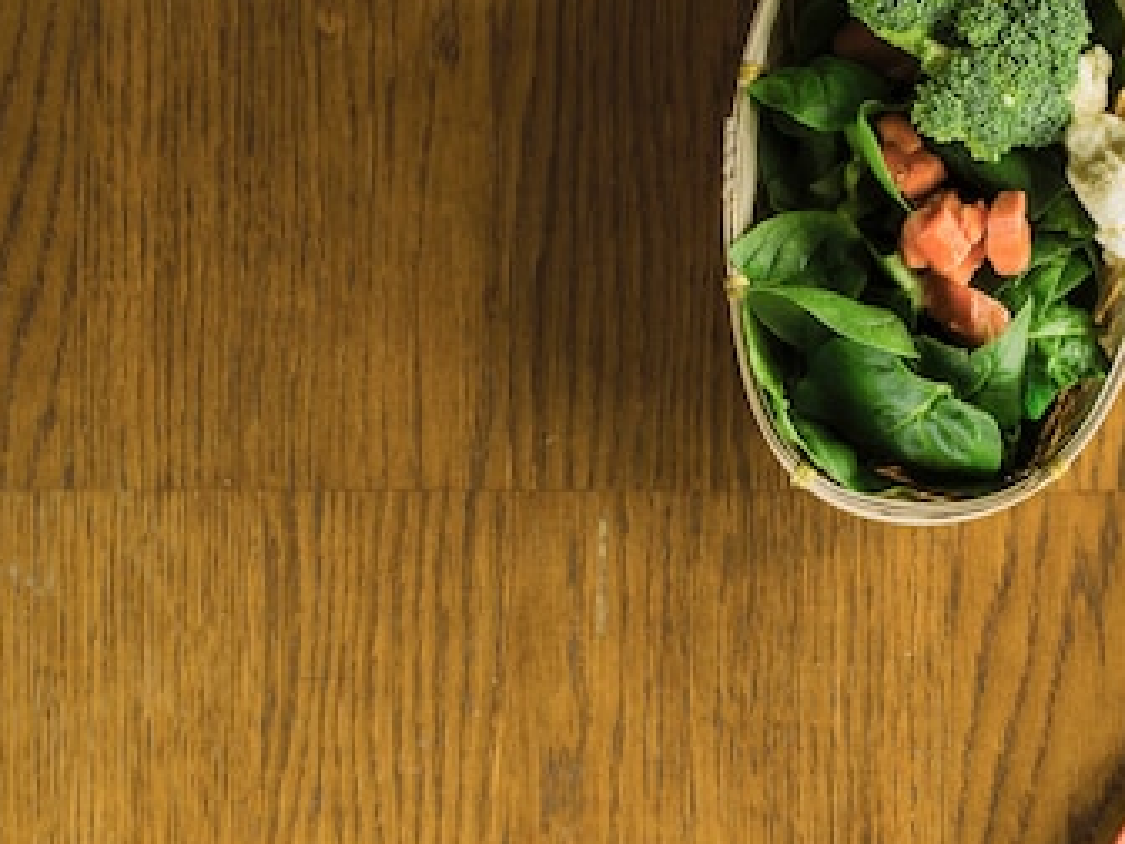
Input: Estimate how far from the lens the cauliflower floret near (1116, 162) is.
Output: 77 centimetres
Input: depth from camera for the green leafy vegetable near (898, 410)
Output: 78 centimetres
Input: Find the distance between the broccoli floret near (1006, 68) and the camera.
Output: 76 centimetres
Input: From this vantage point, how far off is the spot at (423, 373)?
Output: 85 centimetres
Input: Report the depth value at the spot at (1009, 433).
Output: 80 centimetres
Input: What's the depth to the spot at (892, 266)?
Output: 78 centimetres
